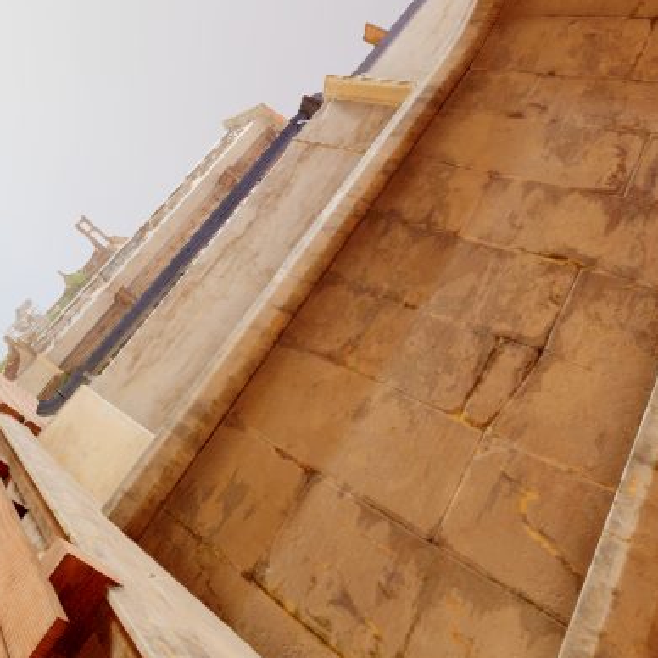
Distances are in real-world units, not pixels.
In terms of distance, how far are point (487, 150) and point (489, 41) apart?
1509mm

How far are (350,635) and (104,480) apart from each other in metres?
2.00

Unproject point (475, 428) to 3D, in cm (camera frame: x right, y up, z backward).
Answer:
(82, -55, -337)

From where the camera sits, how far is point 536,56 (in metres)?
4.99

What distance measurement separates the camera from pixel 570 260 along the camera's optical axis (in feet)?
12.5

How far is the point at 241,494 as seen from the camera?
11.3 feet

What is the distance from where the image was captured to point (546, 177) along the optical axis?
4.25m

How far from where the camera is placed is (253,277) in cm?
468

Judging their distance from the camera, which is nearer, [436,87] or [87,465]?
[87,465]

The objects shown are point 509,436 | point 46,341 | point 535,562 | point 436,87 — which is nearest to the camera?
point 535,562

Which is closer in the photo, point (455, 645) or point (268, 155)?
point (455, 645)

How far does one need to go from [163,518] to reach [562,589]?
2.20 m

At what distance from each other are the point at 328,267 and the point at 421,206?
93 centimetres

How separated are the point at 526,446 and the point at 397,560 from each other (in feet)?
3.07

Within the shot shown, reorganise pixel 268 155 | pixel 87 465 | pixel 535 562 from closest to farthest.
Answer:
pixel 535 562
pixel 87 465
pixel 268 155

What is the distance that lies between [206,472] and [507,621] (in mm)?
1822

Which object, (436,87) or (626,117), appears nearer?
(626,117)

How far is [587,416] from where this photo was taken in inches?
129

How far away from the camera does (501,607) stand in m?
2.90

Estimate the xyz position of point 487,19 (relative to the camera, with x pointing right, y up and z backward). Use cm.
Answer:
(153, 304, -523)

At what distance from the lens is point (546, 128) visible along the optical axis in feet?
14.8

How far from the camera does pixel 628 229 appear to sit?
385 centimetres

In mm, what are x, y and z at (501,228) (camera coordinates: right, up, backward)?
(1224, 758, -4091)
